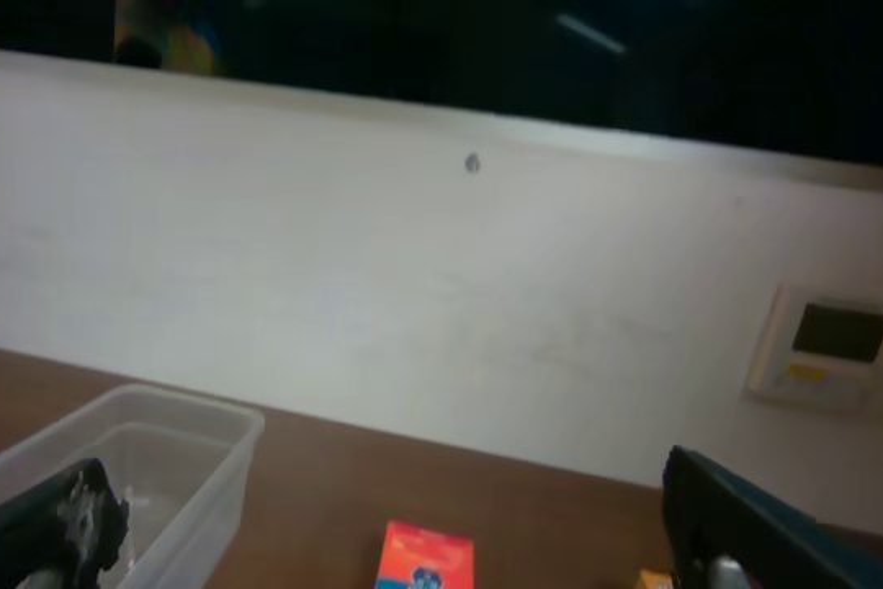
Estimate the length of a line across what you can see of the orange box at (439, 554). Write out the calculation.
Actual size ≈ 7.3 cm
Opposite edges: (381, 554), (475, 554)
Apparent size = 475 − 381 = 94 px
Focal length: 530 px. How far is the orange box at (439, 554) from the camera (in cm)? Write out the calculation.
Depth = focal length × actual size / apparent size = 530 × 7.3 / 94 = 41.2 cm
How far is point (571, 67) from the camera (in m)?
0.578
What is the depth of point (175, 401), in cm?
43.9
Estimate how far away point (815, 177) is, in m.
0.542
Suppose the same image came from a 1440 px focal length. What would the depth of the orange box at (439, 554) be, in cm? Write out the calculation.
Depth = focal length × actual size / apparent size = 1440 × 7.3 / 94 = 111.8 cm
